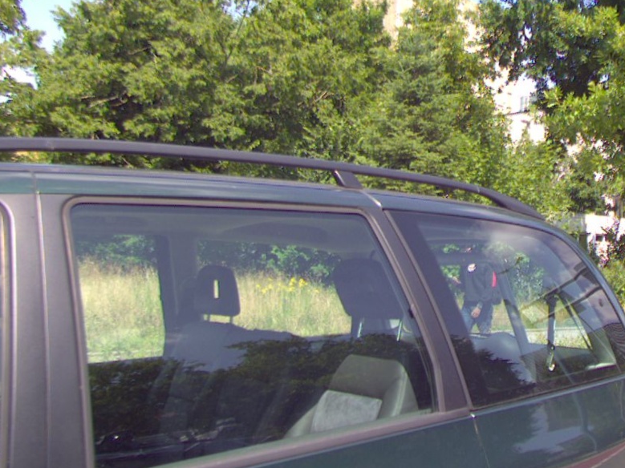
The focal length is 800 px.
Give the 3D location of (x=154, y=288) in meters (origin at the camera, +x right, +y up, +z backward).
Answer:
(-0.32, -0.11, -1.65)

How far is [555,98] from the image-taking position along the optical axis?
843 cm

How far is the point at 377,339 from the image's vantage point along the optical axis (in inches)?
146

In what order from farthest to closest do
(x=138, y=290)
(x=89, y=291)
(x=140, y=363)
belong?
(x=140, y=363)
(x=138, y=290)
(x=89, y=291)

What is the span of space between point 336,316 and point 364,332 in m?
1.36

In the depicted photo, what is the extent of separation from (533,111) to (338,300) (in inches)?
299

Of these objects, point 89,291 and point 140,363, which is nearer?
point 89,291

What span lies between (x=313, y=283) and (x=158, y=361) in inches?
60.6

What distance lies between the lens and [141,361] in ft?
10.2

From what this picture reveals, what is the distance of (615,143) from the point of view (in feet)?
28.2

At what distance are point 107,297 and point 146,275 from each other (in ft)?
0.33

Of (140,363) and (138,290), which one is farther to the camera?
(140,363)

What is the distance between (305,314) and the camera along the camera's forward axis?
88.0 inches

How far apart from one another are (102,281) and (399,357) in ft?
7.39

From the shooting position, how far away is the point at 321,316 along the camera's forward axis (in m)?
2.26

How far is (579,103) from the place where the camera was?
27.5 feet

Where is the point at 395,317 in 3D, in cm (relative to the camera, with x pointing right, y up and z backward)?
(39, -38, -373)

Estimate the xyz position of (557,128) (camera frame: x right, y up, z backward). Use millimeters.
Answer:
(2761, 1146, -8793)

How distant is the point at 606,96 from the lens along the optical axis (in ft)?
28.0

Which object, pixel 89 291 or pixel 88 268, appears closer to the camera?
pixel 89 291

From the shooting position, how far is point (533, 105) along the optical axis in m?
8.96

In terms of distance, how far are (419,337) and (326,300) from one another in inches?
66.4

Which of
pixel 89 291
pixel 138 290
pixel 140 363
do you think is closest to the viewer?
pixel 89 291
